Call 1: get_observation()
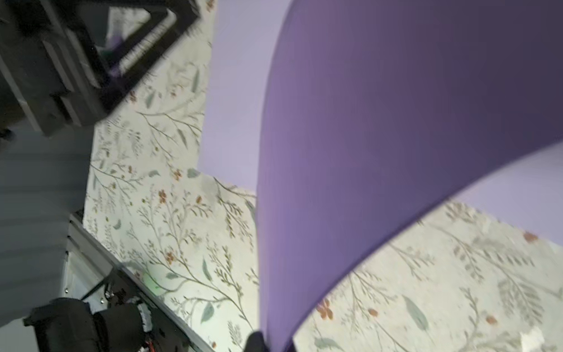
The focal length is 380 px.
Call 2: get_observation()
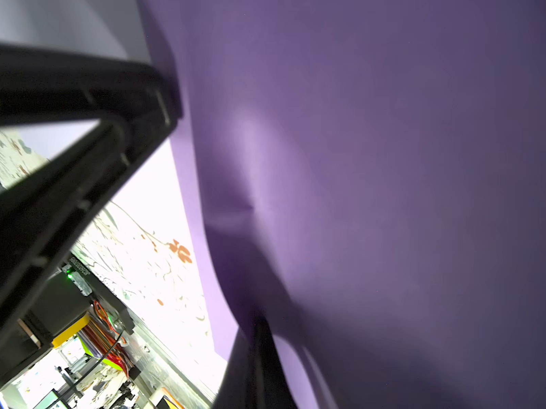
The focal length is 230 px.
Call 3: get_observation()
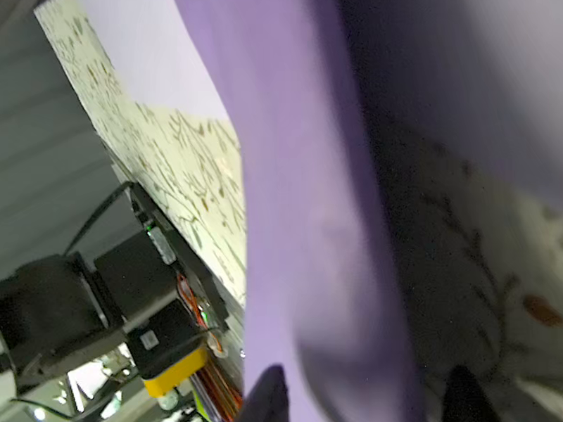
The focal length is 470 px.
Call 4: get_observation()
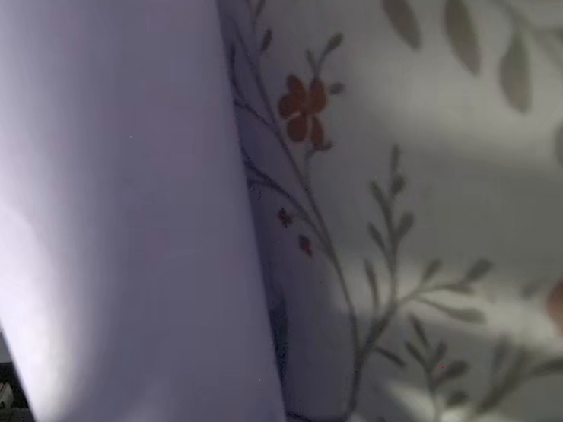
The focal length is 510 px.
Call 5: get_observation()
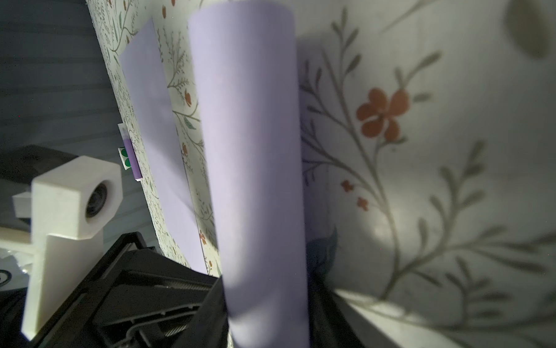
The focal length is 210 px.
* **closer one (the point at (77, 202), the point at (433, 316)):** the point at (433, 316)
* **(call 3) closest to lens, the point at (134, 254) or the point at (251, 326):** the point at (251, 326)
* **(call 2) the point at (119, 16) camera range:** 6.0 cm
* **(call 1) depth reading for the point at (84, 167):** 73.1 cm
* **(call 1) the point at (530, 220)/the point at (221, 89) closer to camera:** the point at (530, 220)
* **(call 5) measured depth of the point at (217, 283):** 8.6 cm
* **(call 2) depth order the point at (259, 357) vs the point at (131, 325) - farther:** the point at (131, 325)
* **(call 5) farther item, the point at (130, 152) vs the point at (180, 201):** the point at (130, 152)
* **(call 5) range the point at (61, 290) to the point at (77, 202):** 6.3 cm
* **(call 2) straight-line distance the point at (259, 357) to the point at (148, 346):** 32.4 cm
